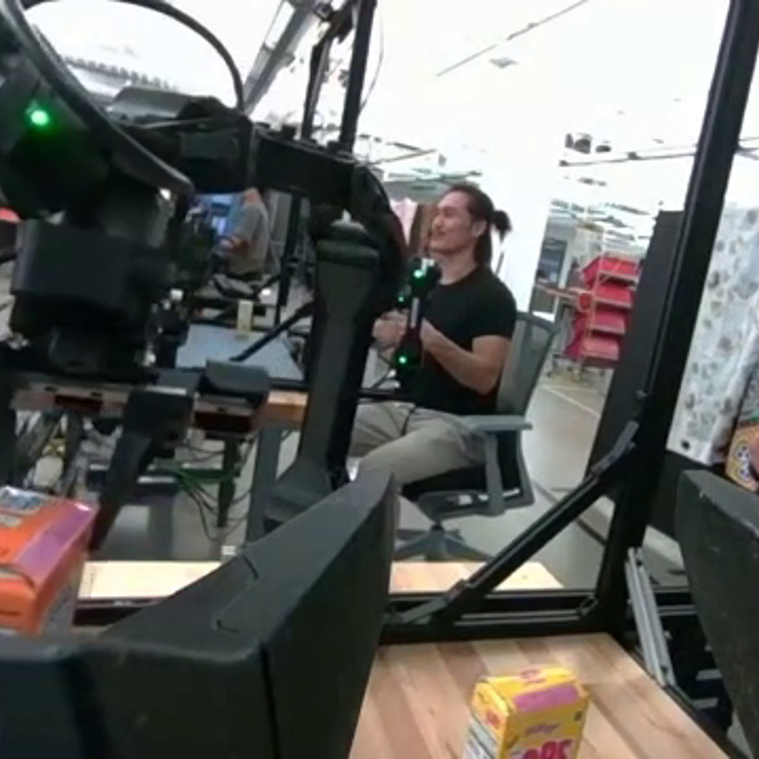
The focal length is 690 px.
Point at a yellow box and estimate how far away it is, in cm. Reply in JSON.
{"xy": [528, 707], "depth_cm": 46.9}
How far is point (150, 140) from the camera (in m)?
0.366
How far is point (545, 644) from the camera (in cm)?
78.9
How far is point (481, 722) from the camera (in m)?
0.478
